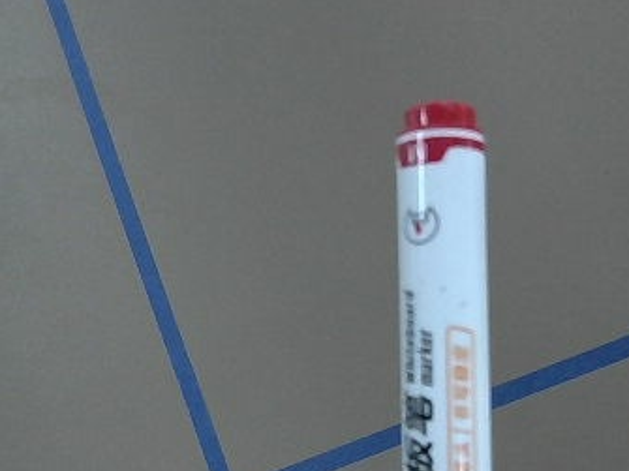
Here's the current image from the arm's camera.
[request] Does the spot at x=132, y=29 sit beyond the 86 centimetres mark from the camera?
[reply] No.
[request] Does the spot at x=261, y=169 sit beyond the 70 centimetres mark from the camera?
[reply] No.
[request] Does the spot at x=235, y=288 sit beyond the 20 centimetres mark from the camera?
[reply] Yes.
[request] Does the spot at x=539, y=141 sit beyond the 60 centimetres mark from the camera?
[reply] No.
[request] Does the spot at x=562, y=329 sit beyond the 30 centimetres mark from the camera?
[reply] Yes.
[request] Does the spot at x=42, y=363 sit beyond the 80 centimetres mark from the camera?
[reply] No.
